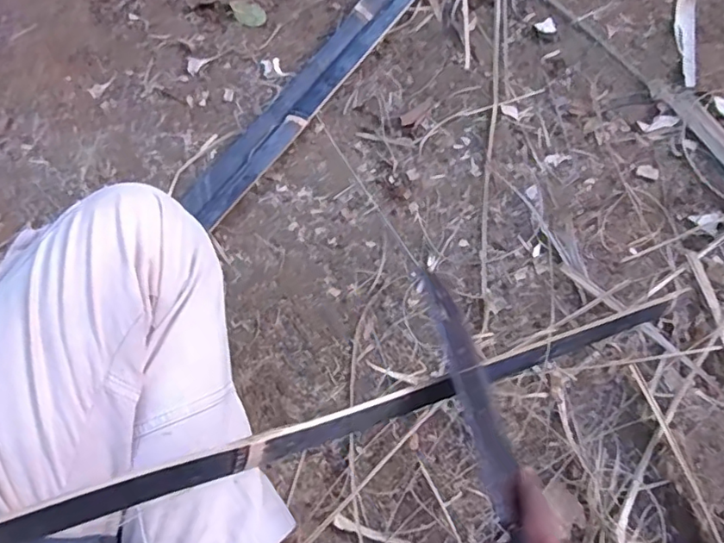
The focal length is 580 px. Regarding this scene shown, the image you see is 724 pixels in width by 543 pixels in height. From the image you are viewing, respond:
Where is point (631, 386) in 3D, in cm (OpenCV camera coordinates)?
(31.1, 13.3, 67.1)

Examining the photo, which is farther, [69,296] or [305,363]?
[305,363]

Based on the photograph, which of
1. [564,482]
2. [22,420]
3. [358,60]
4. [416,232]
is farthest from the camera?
[358,60]

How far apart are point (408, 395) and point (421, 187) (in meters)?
0.356

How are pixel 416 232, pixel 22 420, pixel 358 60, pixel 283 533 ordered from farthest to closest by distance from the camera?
pixel 358 60 > pixel 416 232 > pixel 283 533 > pixel 22 420

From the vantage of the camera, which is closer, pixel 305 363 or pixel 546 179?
pixel 305 363

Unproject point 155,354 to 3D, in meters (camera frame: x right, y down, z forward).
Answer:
(-0.162, 0.065, 0.445)

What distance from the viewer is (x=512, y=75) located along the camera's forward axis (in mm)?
821

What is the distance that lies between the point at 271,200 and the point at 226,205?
60mm

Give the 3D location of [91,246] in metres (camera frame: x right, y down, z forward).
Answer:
(-0.204, -0.018, 0.430)

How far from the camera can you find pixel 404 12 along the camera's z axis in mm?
861

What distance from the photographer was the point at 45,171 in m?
0.750

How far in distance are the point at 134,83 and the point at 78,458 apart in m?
0.590

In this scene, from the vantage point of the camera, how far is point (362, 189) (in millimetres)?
756

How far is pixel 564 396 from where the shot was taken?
664mm

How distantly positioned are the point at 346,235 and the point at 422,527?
35.2 centimetres

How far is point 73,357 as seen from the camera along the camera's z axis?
41.2 centimetres

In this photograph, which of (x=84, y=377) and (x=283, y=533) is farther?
(x=283, y=533)

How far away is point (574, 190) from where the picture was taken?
75.6 centimetres

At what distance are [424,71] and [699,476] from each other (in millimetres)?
614

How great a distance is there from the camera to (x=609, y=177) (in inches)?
30.15

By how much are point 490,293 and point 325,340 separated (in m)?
0.206

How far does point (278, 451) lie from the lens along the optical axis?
0.411m
